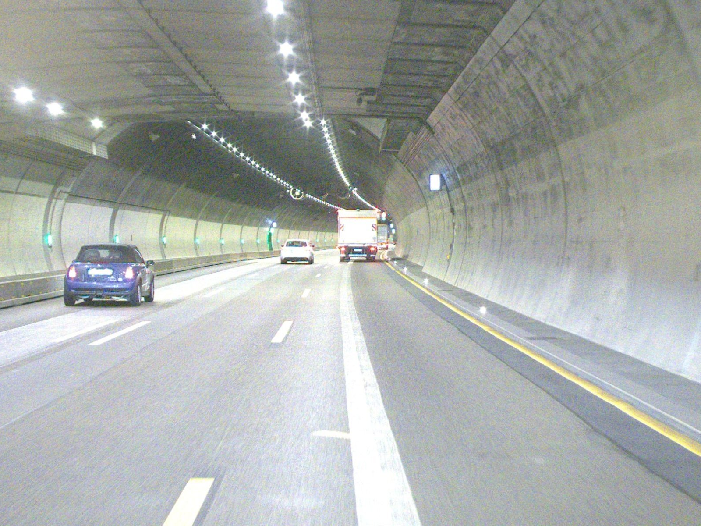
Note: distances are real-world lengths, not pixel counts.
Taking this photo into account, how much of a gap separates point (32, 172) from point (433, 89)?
23.0 metres

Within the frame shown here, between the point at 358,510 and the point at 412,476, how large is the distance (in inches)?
50.6

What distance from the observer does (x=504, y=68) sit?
26869 millimetres

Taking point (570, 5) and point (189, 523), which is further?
point (570, 5)

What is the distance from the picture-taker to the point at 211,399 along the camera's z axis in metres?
14.5

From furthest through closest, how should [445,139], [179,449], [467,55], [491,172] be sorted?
[445,139]
[491,172]
[467,55]
[179,449]

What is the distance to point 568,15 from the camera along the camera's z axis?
1983 cm

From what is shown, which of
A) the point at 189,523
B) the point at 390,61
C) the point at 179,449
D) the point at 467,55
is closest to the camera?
the point at 189,523

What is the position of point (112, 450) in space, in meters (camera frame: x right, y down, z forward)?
(-1.72, 1.35, 10.88)

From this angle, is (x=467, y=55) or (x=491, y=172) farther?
(x=491, y=172)

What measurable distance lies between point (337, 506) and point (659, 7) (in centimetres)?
884

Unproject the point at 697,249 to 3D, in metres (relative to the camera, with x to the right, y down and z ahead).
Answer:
(3.83, -0.15, 16.52)

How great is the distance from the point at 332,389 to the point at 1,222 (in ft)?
124

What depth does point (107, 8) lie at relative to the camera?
80.6ft

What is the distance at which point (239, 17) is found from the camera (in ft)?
82.3

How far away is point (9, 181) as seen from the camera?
50.9m

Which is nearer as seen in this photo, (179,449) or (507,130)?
(179,449)

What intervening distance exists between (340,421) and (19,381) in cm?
504

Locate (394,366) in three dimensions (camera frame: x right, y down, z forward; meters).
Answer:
(0.54, 1.25, 18.29)

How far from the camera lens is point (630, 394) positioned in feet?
47.4

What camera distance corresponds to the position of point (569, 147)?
25.0 metres

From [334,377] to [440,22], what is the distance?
362 inches

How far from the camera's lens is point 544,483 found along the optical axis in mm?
9596
